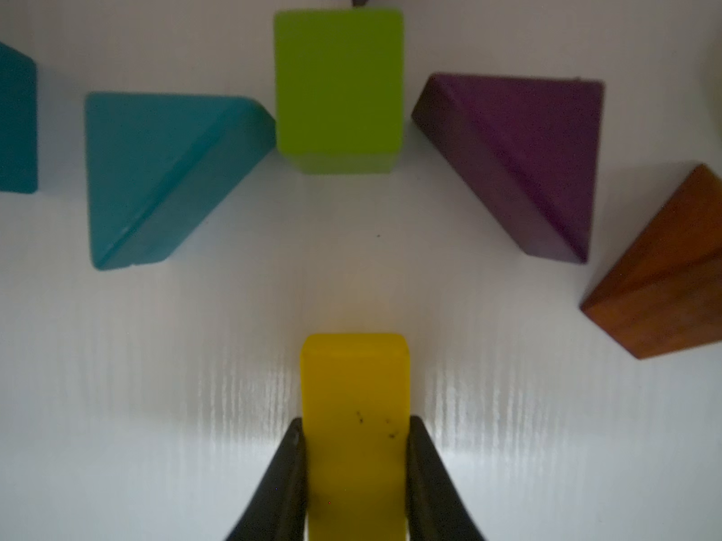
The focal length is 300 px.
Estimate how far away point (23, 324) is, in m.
0.106
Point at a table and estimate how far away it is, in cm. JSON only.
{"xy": [101, 375], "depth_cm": 10.9}
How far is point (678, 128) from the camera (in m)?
0.098
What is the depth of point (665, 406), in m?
0.110
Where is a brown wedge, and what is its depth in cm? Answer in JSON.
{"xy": [690, 275], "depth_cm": 8.2}
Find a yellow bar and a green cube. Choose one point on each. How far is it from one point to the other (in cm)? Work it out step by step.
Yellow bar: at (352, 375), depth ≈ 8.3 cm
Green cube: at (338, 84), depth ≈ 7.4 cm
Offset across the image ≈ 6.9 cm
Depth offset = 8.3 - 7.4 = 0.9 cm
Straight-line distance = √(offset across the image² + depth offset²) = √(6.9² + 0.9²) = 7.0 cm
